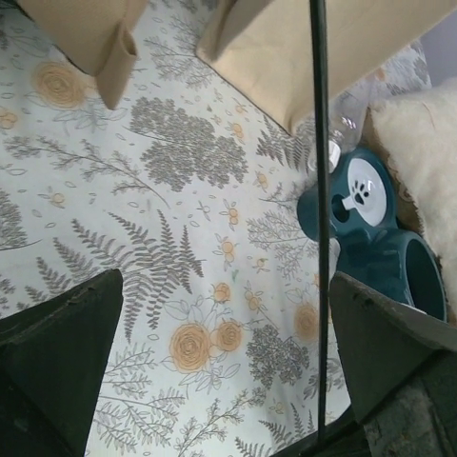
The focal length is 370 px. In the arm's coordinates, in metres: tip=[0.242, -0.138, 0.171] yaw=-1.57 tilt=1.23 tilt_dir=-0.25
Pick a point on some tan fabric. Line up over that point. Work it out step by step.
Tan fabric: at (255, 42)
Where the gripper would land: (97, 306)
Offset right in the picture ≈ 0.114 m
Offset up in the picture ≈ 0.271 m
Picture right, in the arm's axes = (cos(yaw), sin(yaw)) = (cos(-1.57), sin(-1.57)) = (0.001, -1.000)
Picture up, in the arm's axes = (-sin(yaw), cos(yaw)) = (1.000, 0.001)
Move = offset right × picture right + offset up × picture up = 0.114 × (0.001, -1.000) + 0.271 × (1.000, 0.001) = (0.271, -0.114) m
Target = tip + move = (0.242, -0.138) + (0.271, -0.114) = (0.513, -0.252) m
Distance to move = √(0.271² + (-0.114)²) = 0.294 m
Lined up already (within 0.02 m)? 0.294 ≥ 0.02, so no
